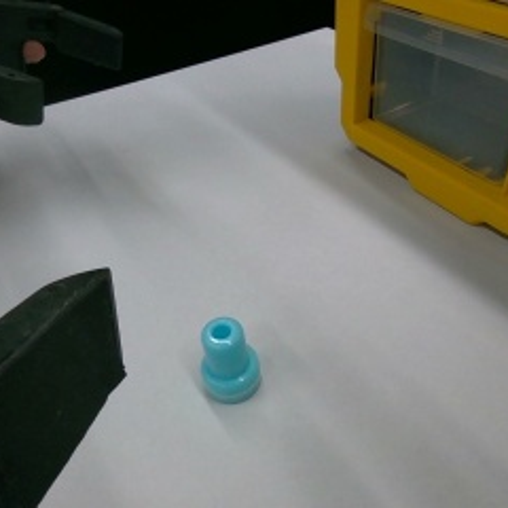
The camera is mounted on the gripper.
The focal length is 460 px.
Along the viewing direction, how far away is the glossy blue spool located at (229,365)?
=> Maybe 0.191 metres.
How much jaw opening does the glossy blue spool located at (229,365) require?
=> Around 0.024 metres, I'd say.
